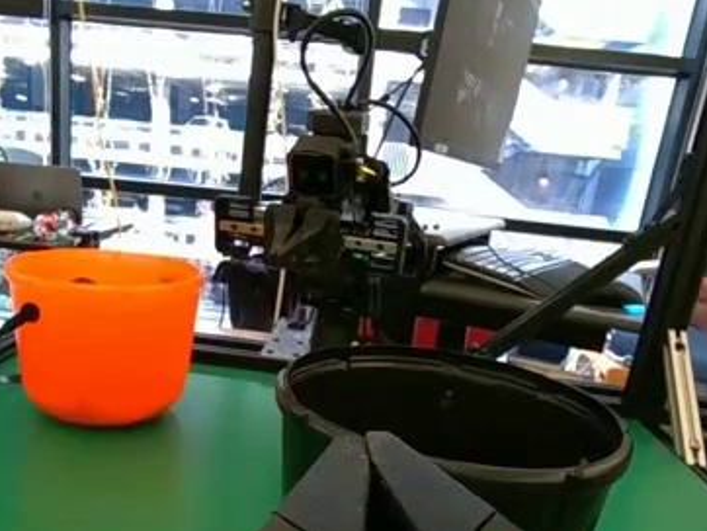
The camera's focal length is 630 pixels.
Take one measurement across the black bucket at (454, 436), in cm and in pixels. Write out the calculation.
Actual size ≈ 15.3 cm
Edges: (275, 397), (616, 480)
Size in pixels = √((616 − 275)² + (480 − 397)²) = 351 px
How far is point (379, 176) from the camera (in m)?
0.633
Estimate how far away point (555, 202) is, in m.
3.266
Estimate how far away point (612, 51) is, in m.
3.001
